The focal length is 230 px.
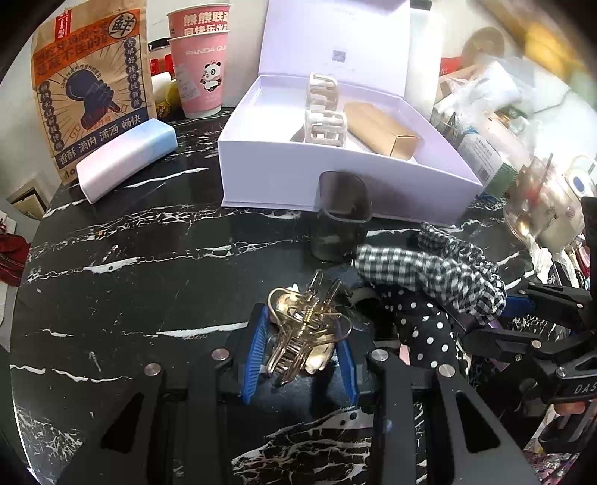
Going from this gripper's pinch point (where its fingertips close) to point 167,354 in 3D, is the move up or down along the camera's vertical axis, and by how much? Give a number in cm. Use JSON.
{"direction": "down", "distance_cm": 2.5}

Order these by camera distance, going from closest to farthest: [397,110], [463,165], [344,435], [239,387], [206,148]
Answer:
[239,387], [344,435], [463,165], [206,148], [397,110]

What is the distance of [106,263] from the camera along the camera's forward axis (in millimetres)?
133

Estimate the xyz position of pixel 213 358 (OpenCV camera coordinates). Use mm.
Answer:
(-31, 40, 76)

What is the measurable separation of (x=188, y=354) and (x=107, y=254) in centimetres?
11.0

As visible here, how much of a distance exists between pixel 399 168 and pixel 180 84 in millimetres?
301

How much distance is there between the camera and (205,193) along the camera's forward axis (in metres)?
0.18

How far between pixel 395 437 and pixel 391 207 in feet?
0.56

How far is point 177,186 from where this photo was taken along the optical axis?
18.6 cm

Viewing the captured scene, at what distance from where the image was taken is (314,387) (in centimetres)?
11.0

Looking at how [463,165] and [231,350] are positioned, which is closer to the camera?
[231,350]

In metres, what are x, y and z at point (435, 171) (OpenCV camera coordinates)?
(0.107, -0.063, 0.146)

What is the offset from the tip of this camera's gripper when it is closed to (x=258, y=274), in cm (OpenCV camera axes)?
(-2.5, -2.0, 1.5)

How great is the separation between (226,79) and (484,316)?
0.41 m

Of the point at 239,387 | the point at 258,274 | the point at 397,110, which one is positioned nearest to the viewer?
the point at 239,387

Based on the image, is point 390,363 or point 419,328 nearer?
point 390,363

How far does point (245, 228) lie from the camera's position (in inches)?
6.55

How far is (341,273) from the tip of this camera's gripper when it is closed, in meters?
0.04

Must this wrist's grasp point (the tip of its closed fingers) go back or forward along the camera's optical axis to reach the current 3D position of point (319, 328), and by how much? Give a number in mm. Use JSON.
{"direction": "back", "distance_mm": 26}

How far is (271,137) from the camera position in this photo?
240mm

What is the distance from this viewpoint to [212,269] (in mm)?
144

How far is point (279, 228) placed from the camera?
0.558 feet

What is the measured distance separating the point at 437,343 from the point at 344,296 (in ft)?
0.22

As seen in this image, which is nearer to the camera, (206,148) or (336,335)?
(336,335)

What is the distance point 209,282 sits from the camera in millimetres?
138

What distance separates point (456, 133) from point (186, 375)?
0.44m

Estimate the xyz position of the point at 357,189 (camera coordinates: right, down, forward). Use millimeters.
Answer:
(38, -40, 139)
